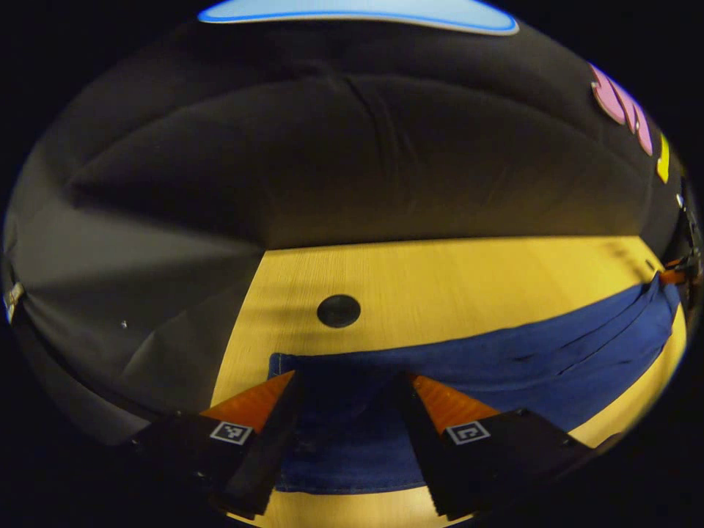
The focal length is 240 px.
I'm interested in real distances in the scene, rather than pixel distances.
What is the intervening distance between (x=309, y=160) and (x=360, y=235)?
0.159m

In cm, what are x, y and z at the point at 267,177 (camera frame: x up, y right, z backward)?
(10.1, -8.7, -21.7)

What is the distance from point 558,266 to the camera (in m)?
0.303

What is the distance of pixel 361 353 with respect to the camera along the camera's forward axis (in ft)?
0.773

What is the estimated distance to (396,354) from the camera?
229mm

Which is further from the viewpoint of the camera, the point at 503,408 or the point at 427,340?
the point at 427,340

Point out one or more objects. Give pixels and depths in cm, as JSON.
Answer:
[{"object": "yellow wooden table", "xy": [439, 279], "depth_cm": 31.4}]

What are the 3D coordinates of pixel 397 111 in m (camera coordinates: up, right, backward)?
(0.144, 0.037, -0.155)

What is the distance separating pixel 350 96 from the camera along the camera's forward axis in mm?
141

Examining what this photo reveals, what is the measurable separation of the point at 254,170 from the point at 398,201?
16.6 centimetres

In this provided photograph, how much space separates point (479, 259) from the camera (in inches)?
13.24

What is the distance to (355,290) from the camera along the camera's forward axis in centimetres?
31.0

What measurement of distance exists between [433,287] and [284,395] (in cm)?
24.7

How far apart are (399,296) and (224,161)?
10.53 inches

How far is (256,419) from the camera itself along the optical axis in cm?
7.8

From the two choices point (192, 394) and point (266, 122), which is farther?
point (192, 394)

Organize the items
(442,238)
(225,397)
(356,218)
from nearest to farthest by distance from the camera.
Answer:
(225,397) → (356,218) → (442,238)

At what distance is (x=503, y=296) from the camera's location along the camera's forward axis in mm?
276
